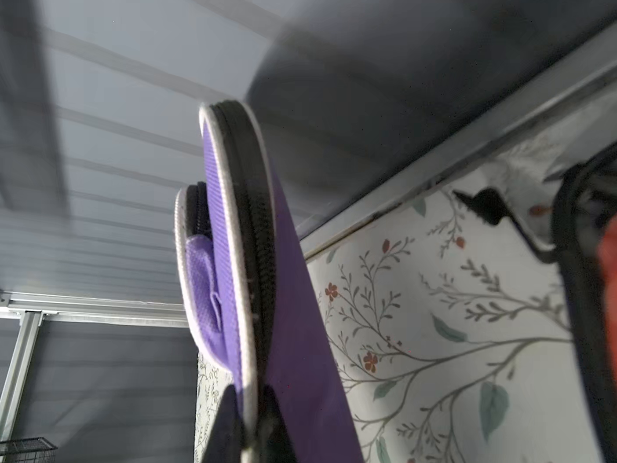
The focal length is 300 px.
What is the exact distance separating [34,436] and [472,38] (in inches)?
33.67

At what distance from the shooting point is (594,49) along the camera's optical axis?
0.179m

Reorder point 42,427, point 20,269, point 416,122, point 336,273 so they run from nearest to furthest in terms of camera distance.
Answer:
point 416,122 → point 336,273 → point 20,269 → point 42,427

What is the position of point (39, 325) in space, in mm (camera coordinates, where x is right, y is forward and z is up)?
(-595, 556, -194)

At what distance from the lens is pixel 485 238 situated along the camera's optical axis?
206 millimetres

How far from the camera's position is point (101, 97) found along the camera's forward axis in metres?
0.167

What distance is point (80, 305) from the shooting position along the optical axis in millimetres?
601

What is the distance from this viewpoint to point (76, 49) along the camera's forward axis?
0.458ft

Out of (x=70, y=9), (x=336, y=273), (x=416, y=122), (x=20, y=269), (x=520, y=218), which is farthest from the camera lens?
(x=20, y=269)

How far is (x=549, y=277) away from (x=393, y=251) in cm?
9.7

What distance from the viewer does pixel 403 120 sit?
0.732ft

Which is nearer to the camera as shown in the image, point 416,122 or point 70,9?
point 70,9

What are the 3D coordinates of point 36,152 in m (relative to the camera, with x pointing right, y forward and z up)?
(-0.214, 0.199, 0.058)

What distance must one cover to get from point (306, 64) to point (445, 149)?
12.2 cm

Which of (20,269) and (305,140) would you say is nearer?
(305,140)

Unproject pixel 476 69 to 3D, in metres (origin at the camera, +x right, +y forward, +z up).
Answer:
(0.095, 0.195, 0.088)

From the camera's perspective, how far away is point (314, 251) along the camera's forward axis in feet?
1.138

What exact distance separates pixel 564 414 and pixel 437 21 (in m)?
0.188

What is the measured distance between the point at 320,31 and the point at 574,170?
13.2 cm

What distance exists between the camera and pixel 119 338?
2.130ft

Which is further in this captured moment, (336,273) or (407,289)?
(336,273)

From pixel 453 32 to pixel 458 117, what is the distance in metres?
0.069

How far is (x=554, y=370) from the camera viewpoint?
0.560 ft
